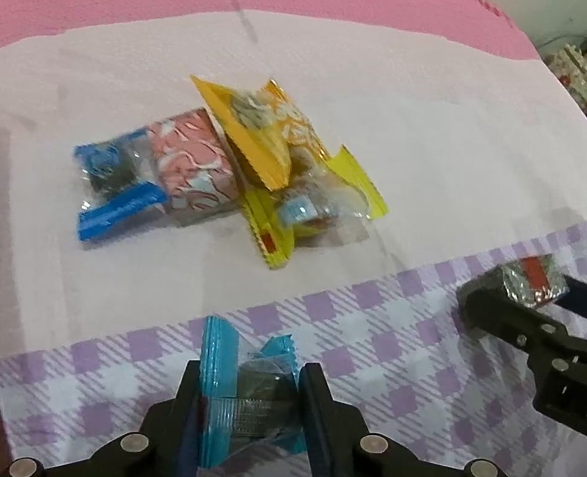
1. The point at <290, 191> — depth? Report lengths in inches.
Estimated at 6.4 inches.
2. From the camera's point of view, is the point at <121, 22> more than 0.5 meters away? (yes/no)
no
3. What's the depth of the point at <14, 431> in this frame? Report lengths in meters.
That's 0.102 meters.
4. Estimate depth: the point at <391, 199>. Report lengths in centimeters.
It's roughly 20.2 centimeters from the lens.
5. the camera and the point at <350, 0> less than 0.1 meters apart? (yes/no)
no
